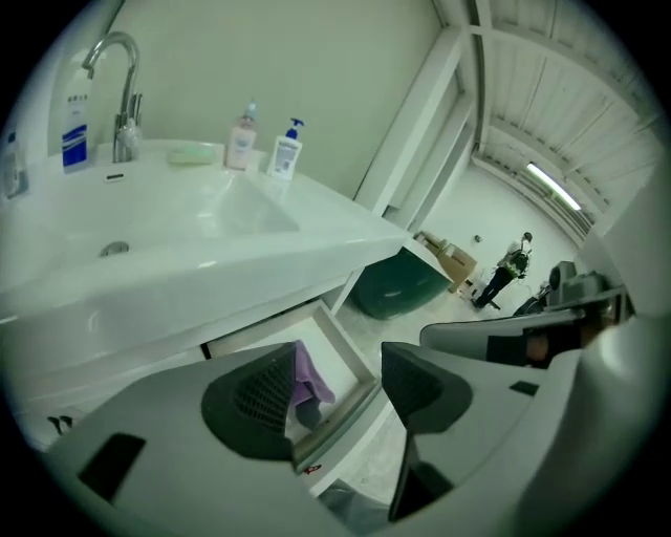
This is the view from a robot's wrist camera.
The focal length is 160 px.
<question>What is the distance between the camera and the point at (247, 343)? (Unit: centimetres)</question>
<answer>27</answer>
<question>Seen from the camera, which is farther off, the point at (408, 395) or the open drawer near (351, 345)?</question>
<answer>open drawer near (351, 345)</answer>
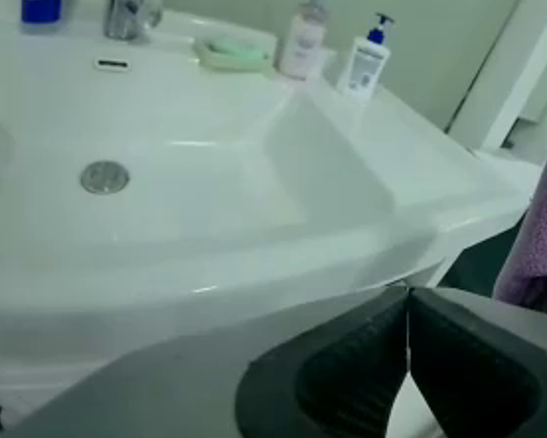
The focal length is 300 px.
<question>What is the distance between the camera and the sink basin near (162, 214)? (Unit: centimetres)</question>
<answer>42</answer>
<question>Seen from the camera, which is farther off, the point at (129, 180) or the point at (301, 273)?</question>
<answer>point at (129, 180)</answer>
